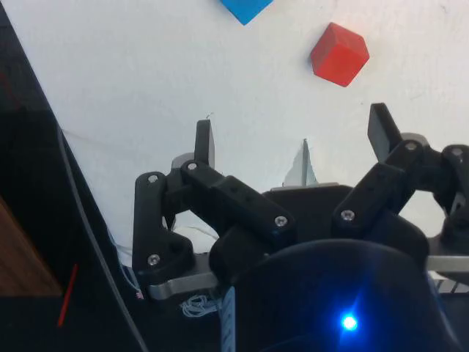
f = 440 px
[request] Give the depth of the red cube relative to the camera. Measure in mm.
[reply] The depth is 536 mm.
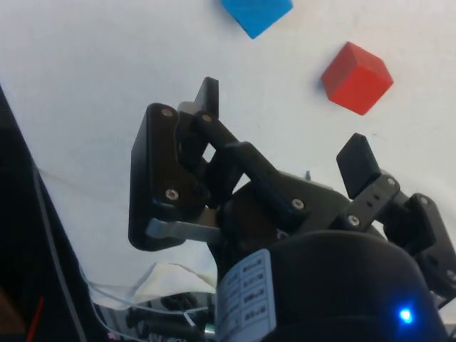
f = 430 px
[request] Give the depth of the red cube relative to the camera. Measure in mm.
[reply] The depth is 452 mm.
